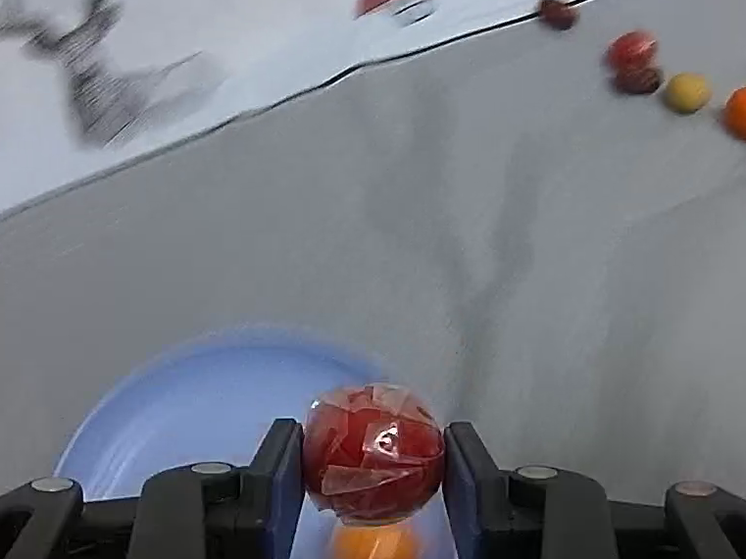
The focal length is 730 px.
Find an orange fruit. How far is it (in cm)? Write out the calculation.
Location: (367, 556)
Endpoints: (331, 558), (418, 556)
Size in the image = √((418 − 331)² + (558 − 556)²) = 87 px
Physical size ≈ 3.7 cm
Distance = focal length × physical size / size in the image = 730 × 3.7 / 87 = 31.0 cm
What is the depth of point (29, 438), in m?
0.372
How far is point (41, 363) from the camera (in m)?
0.405
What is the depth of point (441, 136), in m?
0.474
